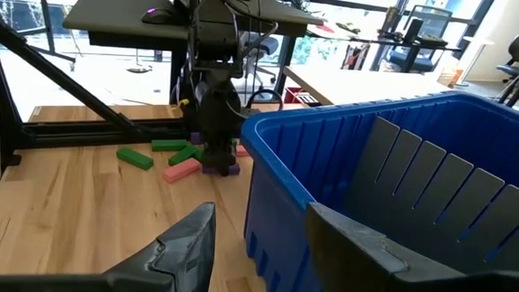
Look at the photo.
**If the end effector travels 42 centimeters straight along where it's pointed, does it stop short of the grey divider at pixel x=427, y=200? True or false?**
False.

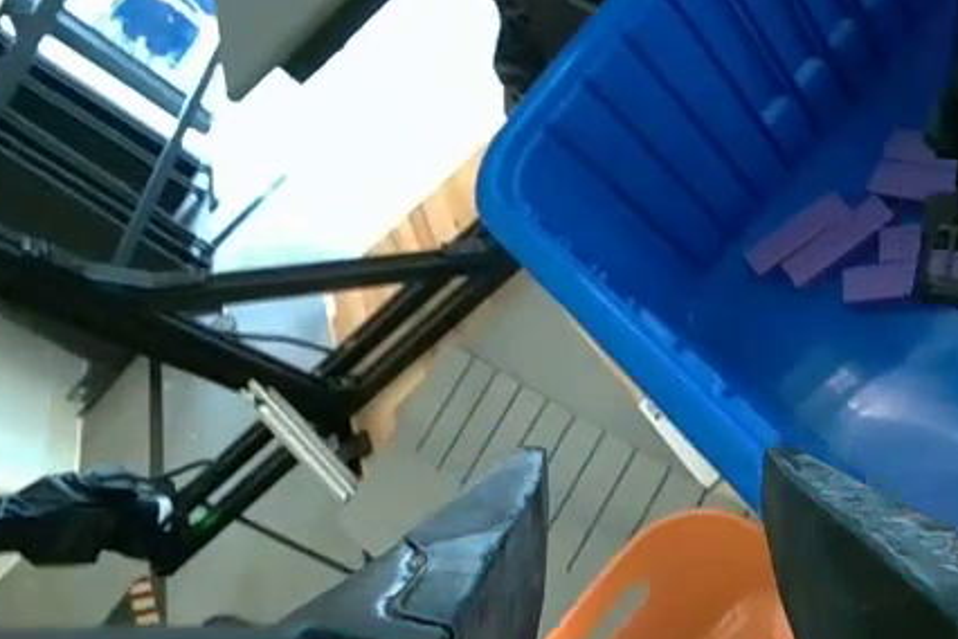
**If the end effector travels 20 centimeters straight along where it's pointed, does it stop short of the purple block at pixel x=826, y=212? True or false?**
True.

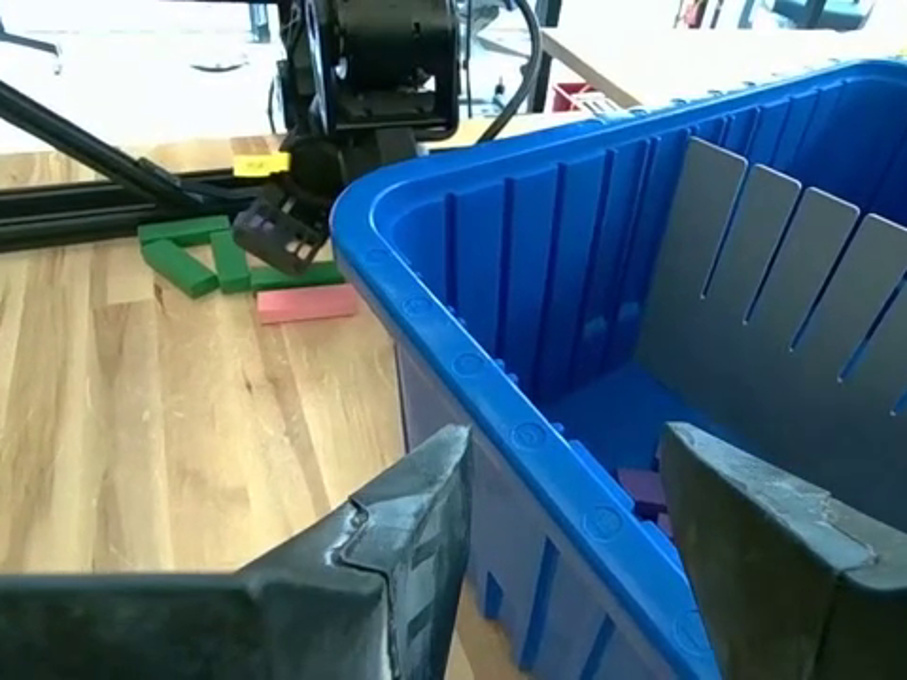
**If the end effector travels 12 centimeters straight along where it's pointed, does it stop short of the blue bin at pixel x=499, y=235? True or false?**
True.

